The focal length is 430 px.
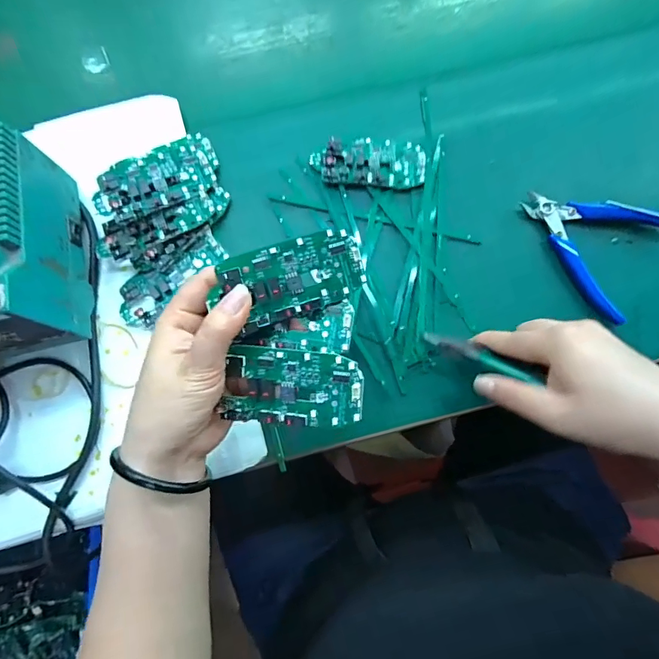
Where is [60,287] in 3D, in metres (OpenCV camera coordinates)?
(-0.191, -0.030, 0.304)

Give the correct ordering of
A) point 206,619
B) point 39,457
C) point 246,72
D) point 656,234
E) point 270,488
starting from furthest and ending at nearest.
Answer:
point 270,488 > point 246,72 > point 656,234 > point 39,457 > point 206,619

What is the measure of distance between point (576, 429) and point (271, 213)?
0.280 meters

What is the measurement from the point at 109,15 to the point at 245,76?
19.11 inches

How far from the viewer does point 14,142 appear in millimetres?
293

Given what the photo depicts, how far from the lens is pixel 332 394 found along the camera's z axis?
25.5 cm

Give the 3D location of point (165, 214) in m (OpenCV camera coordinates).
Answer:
(-0.136, -0.096, 0.355)

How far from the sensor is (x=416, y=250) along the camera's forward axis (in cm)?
36.1

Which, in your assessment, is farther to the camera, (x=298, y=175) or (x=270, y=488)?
(x=270, y=488)

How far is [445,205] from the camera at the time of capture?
373 mm

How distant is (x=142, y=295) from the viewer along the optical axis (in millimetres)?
352

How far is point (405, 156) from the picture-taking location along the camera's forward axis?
1.237ft

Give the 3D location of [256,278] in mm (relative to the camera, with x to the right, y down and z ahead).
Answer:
(-45, -31, 263)

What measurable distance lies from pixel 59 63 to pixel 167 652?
0.839 m

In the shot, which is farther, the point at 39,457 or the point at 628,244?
the point at 628,244

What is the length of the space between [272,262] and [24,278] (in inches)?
6.30

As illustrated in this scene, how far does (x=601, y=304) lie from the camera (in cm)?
35.1

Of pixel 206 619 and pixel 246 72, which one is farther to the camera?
pixel 246 72

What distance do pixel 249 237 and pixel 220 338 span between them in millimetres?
153

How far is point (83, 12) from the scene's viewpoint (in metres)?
0.684

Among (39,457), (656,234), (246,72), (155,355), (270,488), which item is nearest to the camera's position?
(155,355)

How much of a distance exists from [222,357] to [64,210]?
20.3 cm

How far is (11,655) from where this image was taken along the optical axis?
1.588 ft
